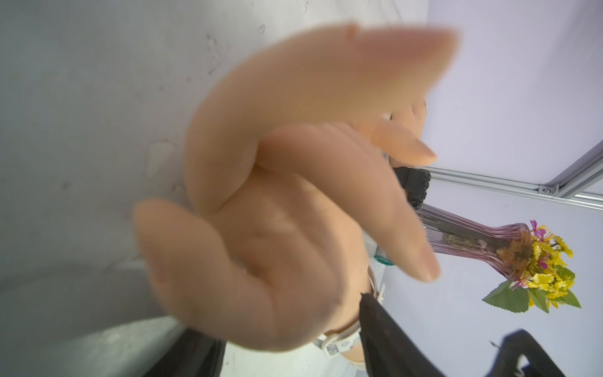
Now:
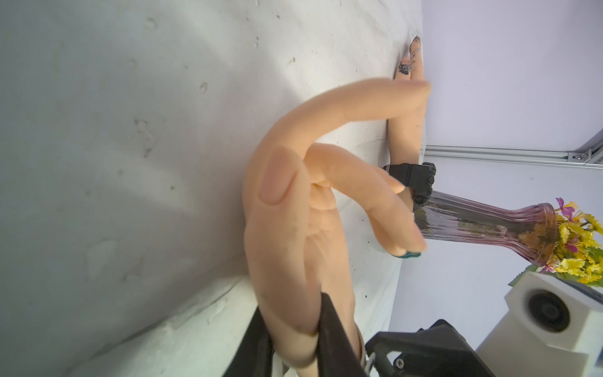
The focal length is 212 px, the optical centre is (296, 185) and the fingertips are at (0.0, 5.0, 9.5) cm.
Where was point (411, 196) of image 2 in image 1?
[407, 199]
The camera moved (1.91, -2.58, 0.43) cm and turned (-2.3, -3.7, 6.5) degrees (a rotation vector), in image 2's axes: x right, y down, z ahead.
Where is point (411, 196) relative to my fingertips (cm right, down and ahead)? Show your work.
In image 1: (407, 199)
Lens distortion: small
Corrected for the turn = (407, 199) rotated by (2.3, 3.7, -6.5) degrees = (425, 177)
Disparity in y = 177 - 196 = -19 px
Pixels from centre = 177 - 185 = -8 px
Depth = (focal length × move down - pixels from centre × move ahead) / disparity = (212 × (-2.58) - (-8) × 0.43) / (-19) = (-546.96 - (-3.44)) / (-19) = -543.52 / (-19) = 28.6 cm
Right of the camera = (x - centre x) × depth / focal length = (411 - 296) × 28.6 / 212 = 15.5 cm
Down from the camera = (y - centre y) × depth / focal length = (196 - 185) × 28.6 / 212 = 1.5 cm
From the fingertips = (right, down, depth) - fingertips = (15.5, 1.5, 28.6) - (0.0, 5.0, 9.5) = (15.5, -3.5, 19.1) cm
Between the fingers? no
